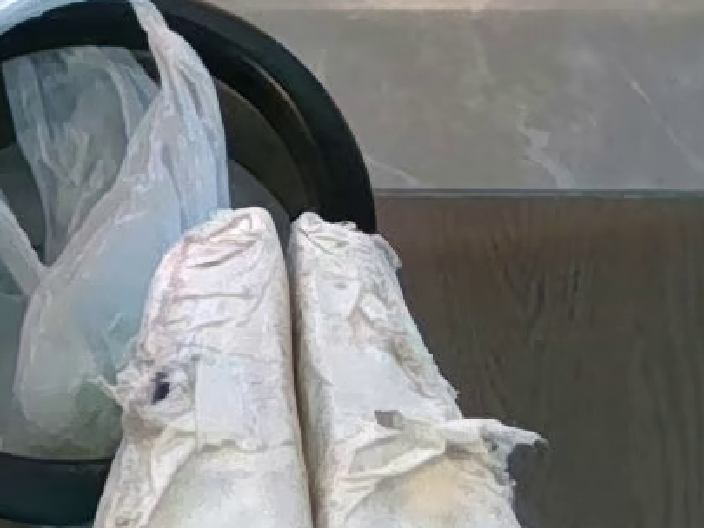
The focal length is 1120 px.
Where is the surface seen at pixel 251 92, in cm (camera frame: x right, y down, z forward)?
(-4.0, -6.6, 43.4)

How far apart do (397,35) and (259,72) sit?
436 millimetres

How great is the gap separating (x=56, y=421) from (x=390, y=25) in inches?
21.20

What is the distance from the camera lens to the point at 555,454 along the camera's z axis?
0.736m

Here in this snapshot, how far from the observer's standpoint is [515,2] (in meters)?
0.877

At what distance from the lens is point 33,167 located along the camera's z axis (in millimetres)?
435

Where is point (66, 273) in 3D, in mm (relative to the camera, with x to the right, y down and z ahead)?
(-101, 3, 386)

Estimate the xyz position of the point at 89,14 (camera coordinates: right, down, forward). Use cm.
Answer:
(-10.2, -9.6, 42.8)

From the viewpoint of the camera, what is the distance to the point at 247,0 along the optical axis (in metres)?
0.848

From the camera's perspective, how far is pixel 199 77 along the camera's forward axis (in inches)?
15.77

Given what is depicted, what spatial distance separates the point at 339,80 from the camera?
2.715 ft

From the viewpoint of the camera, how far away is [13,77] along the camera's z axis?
0.430m

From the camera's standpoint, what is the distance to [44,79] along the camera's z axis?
43.2 centimetres

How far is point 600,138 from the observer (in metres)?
0.835
